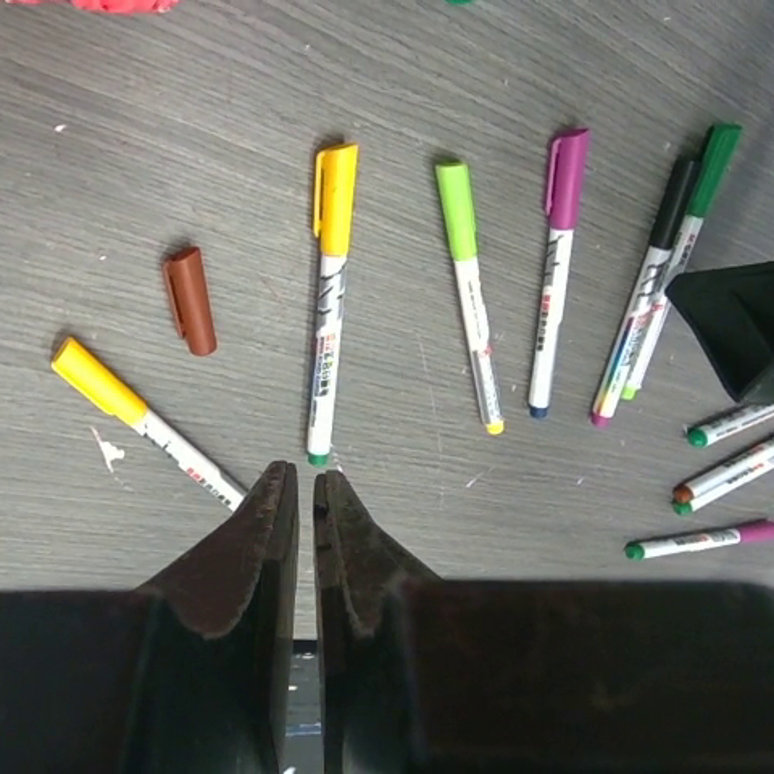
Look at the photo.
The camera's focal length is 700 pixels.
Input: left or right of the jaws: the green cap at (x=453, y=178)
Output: Right
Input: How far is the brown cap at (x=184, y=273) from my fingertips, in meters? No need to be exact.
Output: About 0.13 m
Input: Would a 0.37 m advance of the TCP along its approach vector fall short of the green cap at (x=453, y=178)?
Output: No
